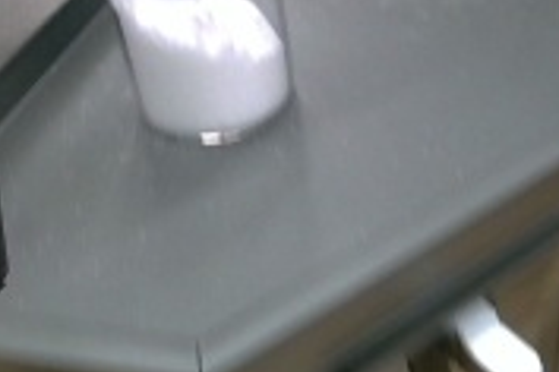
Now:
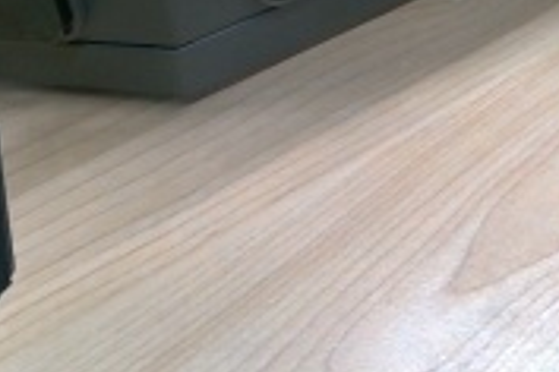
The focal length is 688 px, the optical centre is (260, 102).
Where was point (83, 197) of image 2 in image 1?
out of view
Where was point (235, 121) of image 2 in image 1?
out of view
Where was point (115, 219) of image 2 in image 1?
out of view
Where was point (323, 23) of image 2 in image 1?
out of view
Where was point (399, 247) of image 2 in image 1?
out of view
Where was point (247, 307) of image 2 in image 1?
out of view
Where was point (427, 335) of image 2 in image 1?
out of view
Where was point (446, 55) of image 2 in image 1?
out of view
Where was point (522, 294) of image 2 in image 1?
out of view
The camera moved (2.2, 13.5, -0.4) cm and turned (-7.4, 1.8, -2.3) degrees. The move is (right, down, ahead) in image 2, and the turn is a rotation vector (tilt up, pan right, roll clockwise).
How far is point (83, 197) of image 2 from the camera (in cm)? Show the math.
Same point in image 1: out of view, so can't triangulate
Estimated depth: about 21.8 cm
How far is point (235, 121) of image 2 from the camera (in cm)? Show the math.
Same point in image 1: out of view, so can't triangulate
Estimated depth: about 23.8 cm
